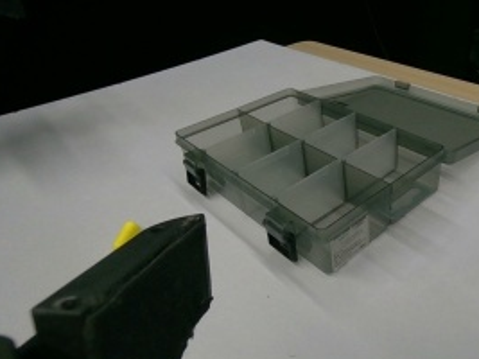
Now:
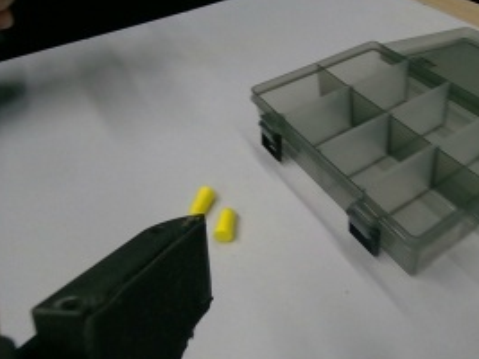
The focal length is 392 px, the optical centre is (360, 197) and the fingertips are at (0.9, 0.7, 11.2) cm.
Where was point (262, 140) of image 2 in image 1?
[188, 178]
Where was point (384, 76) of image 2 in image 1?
[298, 113]
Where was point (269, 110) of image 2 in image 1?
[192, 148]
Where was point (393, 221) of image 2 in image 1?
[302, 220]
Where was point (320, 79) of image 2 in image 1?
[242, 122]
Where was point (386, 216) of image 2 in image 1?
[296, 217]
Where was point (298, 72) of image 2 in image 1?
[221, 117]
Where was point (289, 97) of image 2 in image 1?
[213, 138]
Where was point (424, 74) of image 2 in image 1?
[336, 111]
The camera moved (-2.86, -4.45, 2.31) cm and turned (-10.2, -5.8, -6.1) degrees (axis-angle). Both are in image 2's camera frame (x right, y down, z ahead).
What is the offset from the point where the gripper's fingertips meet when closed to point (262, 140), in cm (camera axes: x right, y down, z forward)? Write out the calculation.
In image 1: (188, 178)
Lens distortion: small
Without the rotation = (188, 178) rotated by (10.2, 5.8, 6.1) degrees = (236, 93)
Shift in y = 93 - 140 = -47 px
Pixels from centre = 93 - 197 = -104 px
Depth = (focal length · move down - pixels from centre · move ahead) / shift = (392 · (-4.45) - (-104) · 2.31) / (-47) = (-1744.4 - (-240.24)) / (-47) = -1504.16 / (-47) = 32.0 cm
Right of the camera = (x - centre x) · depth / focal length = (262 - 360) · 32.0 / 392 = -8.0 cm
Down from the camera = (y - centre y) · depth / focal length = (140 - 197) · 32.0 / 392 = -4.7 cm
Offset = (right, down, depth) - fingertips = (-8.0, -4.7, 32.0) - (0.9, 0.7, 11.2) = (-8.9, -5.4, 20.8) cm
Between the fingers? no
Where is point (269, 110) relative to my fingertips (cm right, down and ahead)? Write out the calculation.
In image 1: (192, 148)
Lens distortion: small
Without the rotation = (192, 148) rotated by (10.2, 5.8, 6.1) degrees = (241, 62)
Shift in y = 62 - 110 = -48 px
Pixels from centre = 62 - 197 = -135 px
Depth = (focal length · move down - pixels from centre · move ahead) / shift = (392 · (-4.45) - (-135) · 2.31) / (-48) = (-1744.4 - (-311.85)) / (-48) = -1432.55 / (-48) = 29.8 cm
Right of the camera = (x - centre x) · depth / focal length = (269 - 360) · 29.8 / 392 = -6.9 cm
Down from the camera = (y - centre y) · depth / focal length = (110 - 197) · 29.8 / 392 = -6.6 cm
Offset = (right, down, depth) - fingertips = (-6.9, -6.6, 29.8) - (0.9, 0.7, 11.2) = (-7.8, -7.3, 18.6) cm
Between the fingers? no
